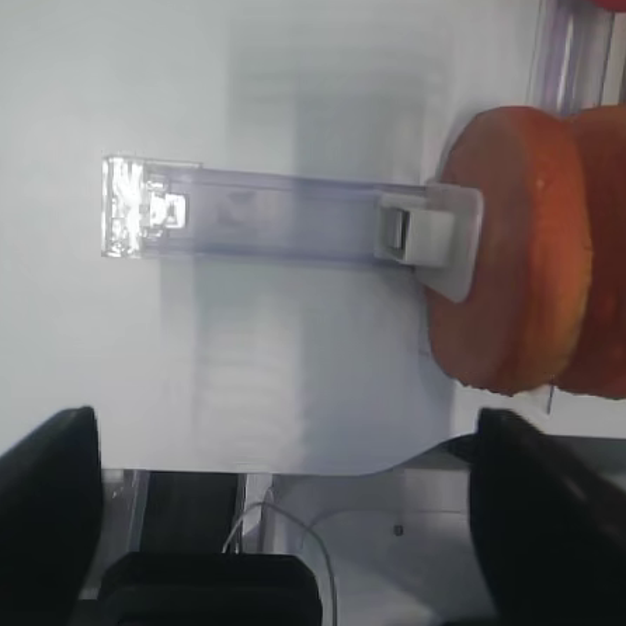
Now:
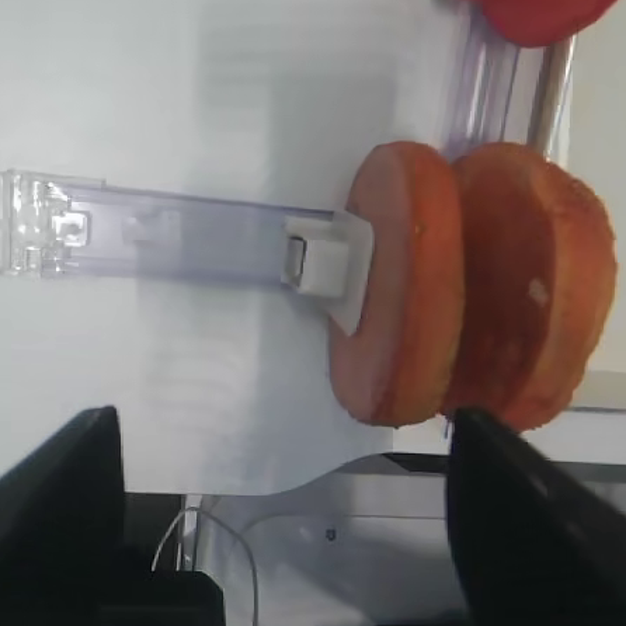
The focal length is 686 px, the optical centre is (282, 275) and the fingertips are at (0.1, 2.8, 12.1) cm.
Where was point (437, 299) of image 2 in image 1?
[564, 253]
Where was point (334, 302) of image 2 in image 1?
[437, 272]
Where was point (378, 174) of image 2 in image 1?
[483, 140]
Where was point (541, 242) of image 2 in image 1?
out of view
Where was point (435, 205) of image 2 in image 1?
[556, 160]
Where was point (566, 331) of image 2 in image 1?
out of view
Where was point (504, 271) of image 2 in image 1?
[621, 232]
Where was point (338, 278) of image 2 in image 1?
[443, 247]
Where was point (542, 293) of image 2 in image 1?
out of view
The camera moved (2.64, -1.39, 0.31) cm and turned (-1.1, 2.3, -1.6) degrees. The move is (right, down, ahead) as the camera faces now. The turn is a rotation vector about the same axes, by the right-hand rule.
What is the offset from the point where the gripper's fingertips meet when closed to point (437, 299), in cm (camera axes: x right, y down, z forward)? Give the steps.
Same point in image 1: (564, 253)
Lens distortion: small
Without the rotation = (564, 253) rotated by (1.1, -2.3, 1.6) degrees = (533, 248)
Parallax in x = 533 - 437 = 96 px
Pixels from centre = 533 - 282 = 251 px
Depth = (focal length × move right - pixels from centre × move ahead) / parallax = (686 × 2.64 - 251 × 0.31) / 96 = (1811.04 - 77.81) / 96 = 1733.23 / 96 = 18.1 cm
Right of the camera = (x - centre x) × depth / focal length = (437 - 282) × 18.1 / 686 = 4.1 cm
Down from the camera = (y - centre y) × depth / focal length = (299 - 275) × 18.1 / 686 = 0.6 cm
Offset = (right, down, depth) - fingertips = (4.1, 0.6, 18.1) - (0.1, 2.8, 12.1) = (4.0, -2.2, 6.0) cm
Would the fingertips close on that exact spot? no
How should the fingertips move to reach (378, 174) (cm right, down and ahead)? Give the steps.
Same point in image 1: (483, 140)
Lens distortion: small
Without the rotation = (483, 140) rotated by (1.1, -2.3, 1.6) degrees = (458, 133)
Parallax in x = 458 - 378 = 80 px
Pixels from centre = 458 - 282 = 176 px
Depth = (focal length × move right - pixels from centre × move ahead) / parallax = (686 × 2.64 - 176 × 0.31) / 80 = (1811.04 - 54.56) / 80 = 1756.48 / 80 = 22.0 cm
Right of the camera = (x - centre x) × depth / focal length = (378 - 282) × 22.0 / 686 = 3.1 cm
Down from the camera = (y - centre y) × depth / focal length = (174 - 275) × 22.0 / 686 = -3.2 cm
Offset = (right, down, depth) - fingertips = (3.1, -3.2, 22.0) - (0.1, 2.8, 12.1) = (3.0, -6.0, 9.9) cm
Would the fingertips close on that exact spot? no
